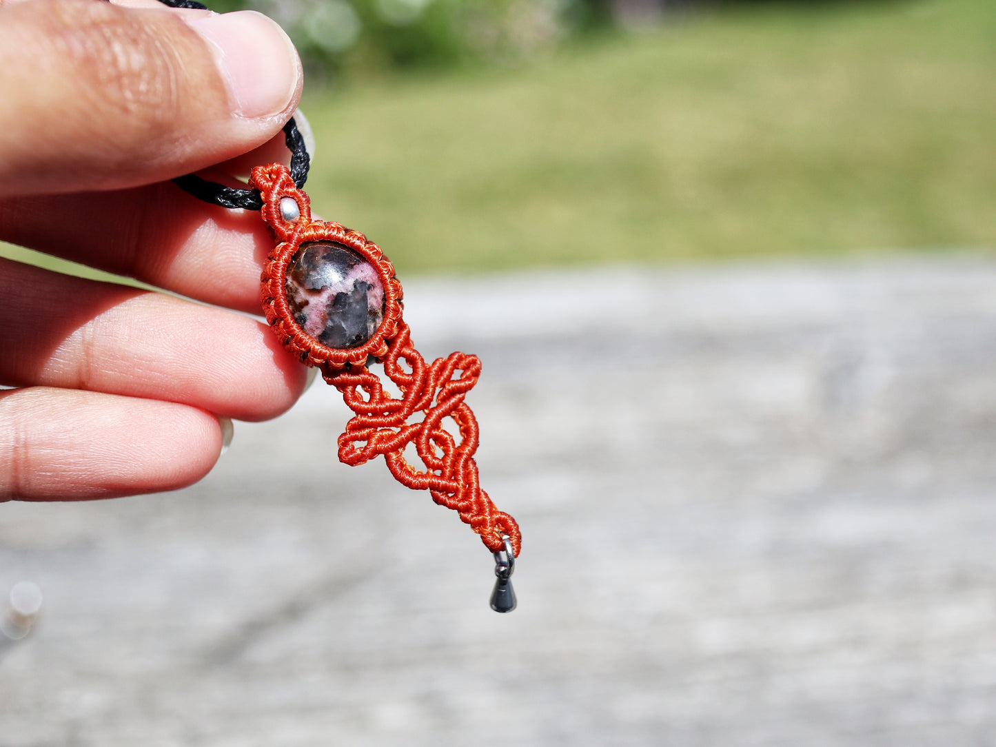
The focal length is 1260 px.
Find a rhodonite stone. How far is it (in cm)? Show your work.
Location: (333, 294)
Endpoints: (302, 244), (364, 342)
Apparent size = sqrt((364 - 302)^2 + (342 - 244)^2) = 116 px
True size: about 1.6 cm
Distance from the camera = focal length * true size / apparent size = 1260 * 1.6 / 116 = 17.4 cm
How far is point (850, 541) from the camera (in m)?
0.236
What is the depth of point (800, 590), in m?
0.227
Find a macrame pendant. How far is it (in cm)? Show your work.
Location: (362, 335)
Endpoints: (254, 171), (513, 606)
Apparent size = sqrt((513 - 254)^2 + (606 - 171)^2) = 506 px
True size: about 7.0 cm
Distance from the camera = focal length * true size / apparent size = 1260 * 7.0 / 506 = 17.4 cm
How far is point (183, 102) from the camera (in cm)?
16.2
